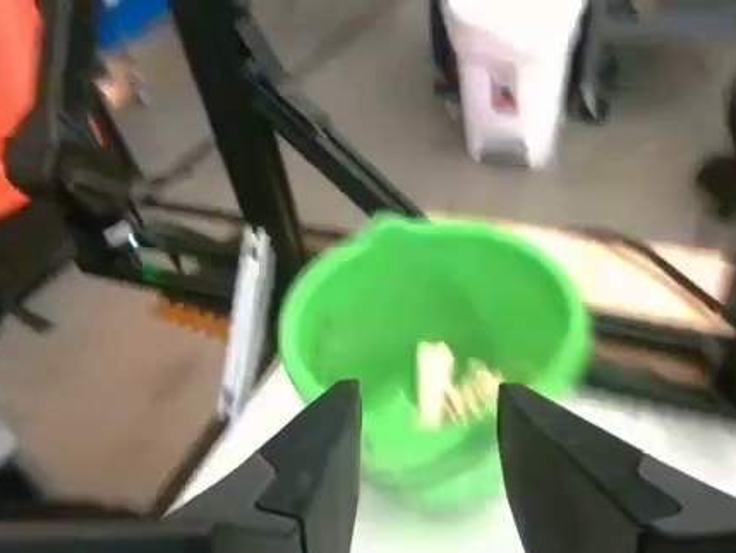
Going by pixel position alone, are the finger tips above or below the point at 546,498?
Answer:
above
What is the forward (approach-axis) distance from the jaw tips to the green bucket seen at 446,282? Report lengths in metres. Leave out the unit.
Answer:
0.244
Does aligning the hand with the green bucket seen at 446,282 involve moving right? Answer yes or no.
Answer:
yes
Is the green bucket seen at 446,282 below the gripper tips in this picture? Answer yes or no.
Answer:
no
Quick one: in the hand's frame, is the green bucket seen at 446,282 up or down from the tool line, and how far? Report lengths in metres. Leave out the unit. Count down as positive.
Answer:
0.052
